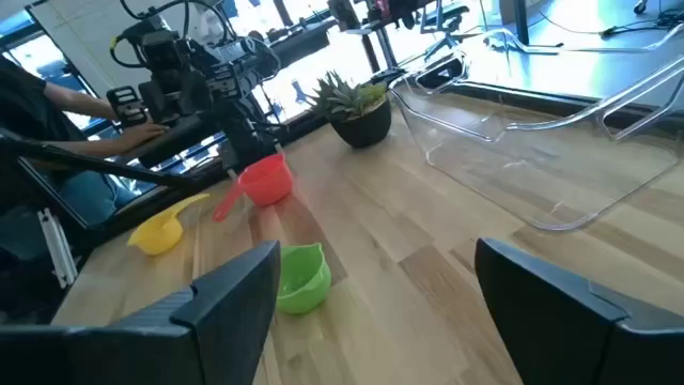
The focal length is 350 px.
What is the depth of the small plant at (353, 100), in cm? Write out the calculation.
True size ≈ 10.0 cm
Opposite edges: (315, 92), (376, 106)
Size in the image = √((376 − 315)² + (106 − 92)²) = 63 px
Depth = focal length × true size / size in the image = 350 × 10.0 / 63 = 55.6 cm
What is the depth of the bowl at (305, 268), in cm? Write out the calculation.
True size ≈ 6.6 cm
Opposite edges: (304, 246), (304, 312)
Size in the image = 312 − 246 = 66 px
Depth = focal length × true size / size in the image = 350 × 6.6 / 66 = 35.0 cm
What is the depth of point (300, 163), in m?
0.624
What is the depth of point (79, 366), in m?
0.036
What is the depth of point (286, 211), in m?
0.498
